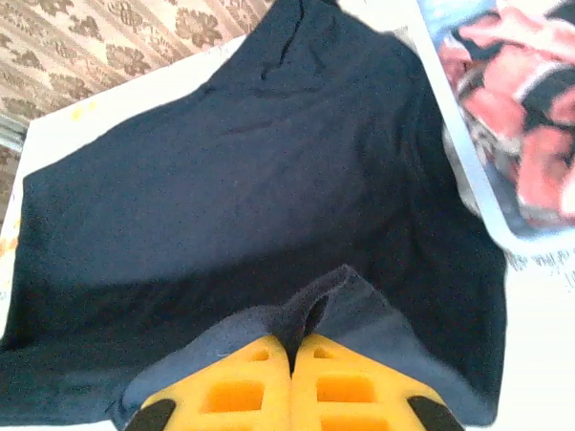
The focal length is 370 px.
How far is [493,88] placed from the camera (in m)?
0.265

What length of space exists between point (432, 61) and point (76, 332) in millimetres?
506

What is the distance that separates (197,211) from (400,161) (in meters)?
0.240

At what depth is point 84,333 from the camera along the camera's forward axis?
470mm

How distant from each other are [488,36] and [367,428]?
303 mm

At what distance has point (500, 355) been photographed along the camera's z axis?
267mm

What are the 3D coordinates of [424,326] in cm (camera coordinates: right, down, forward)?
(10.8, 8.7, 29.4)

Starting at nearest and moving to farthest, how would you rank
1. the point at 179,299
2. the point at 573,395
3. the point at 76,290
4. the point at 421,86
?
1. the point at 573,395
2. the point at 421,86
3. the point at 179,299
4. the point at 76,290

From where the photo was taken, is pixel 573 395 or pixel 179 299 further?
pixel 179 299

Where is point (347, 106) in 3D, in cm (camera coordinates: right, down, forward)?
(6.3, -11.5, 39.2)

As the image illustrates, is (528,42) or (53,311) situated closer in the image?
(528,42)

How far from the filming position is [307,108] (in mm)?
415

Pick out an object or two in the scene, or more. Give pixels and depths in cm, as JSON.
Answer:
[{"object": "basket", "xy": [461, 147], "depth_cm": 24.7}]

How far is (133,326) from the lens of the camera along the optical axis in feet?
1.437

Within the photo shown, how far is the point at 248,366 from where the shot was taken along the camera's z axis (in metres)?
0.074

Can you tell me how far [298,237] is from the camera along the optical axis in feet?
1.229

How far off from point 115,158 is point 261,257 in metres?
0.313

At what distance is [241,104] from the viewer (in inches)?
18.18
